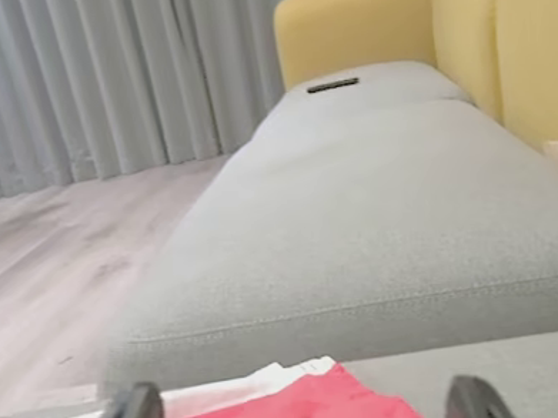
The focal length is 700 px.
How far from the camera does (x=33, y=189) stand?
4.081 m

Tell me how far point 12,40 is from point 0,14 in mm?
131

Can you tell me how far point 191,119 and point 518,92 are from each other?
2709 millimetres

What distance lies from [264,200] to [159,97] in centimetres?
306.4

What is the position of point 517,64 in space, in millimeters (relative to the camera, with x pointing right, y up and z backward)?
(444, 263, -1375)

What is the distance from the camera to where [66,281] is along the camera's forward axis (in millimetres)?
2122

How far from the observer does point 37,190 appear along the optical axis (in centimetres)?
407.6

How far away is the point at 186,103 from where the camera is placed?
3887mm

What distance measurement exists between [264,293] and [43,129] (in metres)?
3.589

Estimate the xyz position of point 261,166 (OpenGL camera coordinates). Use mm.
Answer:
(-28, 66, -1187)

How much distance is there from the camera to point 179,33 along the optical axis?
150.22 inches

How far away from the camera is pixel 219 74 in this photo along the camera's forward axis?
3.842 metres

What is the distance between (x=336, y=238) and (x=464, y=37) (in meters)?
1.300

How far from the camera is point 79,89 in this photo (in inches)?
154.55

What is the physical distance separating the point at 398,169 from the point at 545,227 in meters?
0.305

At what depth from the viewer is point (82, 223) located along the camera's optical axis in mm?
2932

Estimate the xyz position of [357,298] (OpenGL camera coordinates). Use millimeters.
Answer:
(71, -81, -636)

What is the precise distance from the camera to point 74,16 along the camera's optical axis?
3.845 m
